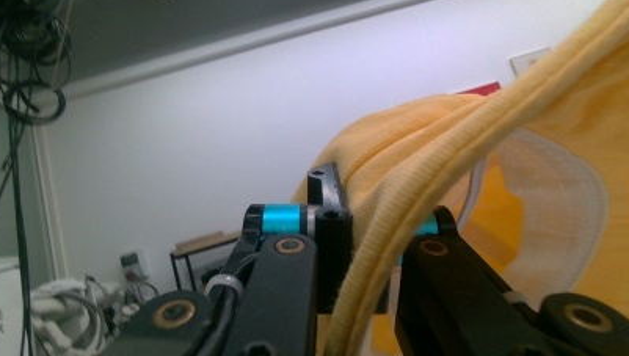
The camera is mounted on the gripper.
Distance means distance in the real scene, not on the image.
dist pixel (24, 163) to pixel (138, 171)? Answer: The direct distance between pixel (24, 163) and pixel (138, 171) works out to 0.94 m.
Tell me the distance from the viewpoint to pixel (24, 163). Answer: The distance from the camera to pixel (24, 163) comes out to 2.91 m.
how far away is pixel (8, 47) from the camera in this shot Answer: The distance from the camera to pixel (8, 47) comes out to 2.84 m.
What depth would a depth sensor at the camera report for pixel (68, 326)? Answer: The depth at pixel (68, 326) is 2.11 m.
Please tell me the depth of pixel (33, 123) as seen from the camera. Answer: The range from the camera to pixel (33, 123) is 3.11 m.
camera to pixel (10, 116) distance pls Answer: The distance from the camera to pixel (10, 116) comes out to 2.93 m.
